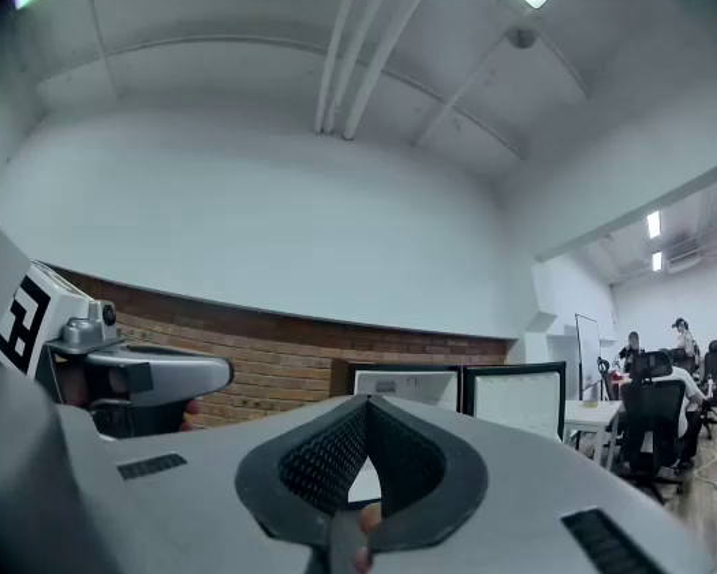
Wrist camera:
the fridge located at [413, 387] or pixel [534, 241] farther away: Pixel [534, 241]
Euclidean distance pixel [256, 398] to the fridge located at [413, 387]: 0.77 m
pixel [256, 398] vs pixel [459, 253] closest: Pixel [256, 398]
sensor-to-pixel [485, 197] distance: 1.80 m
Euclidean pixel [459, 253]–pixel [454, 282]: 0.26 m
distance between pixel [363, 275] and pixel [534, 241]: 1.60 m
pixel [363, 275] observed depth: 1.13 m
depth of pixel [400, 230]: 1.30 m
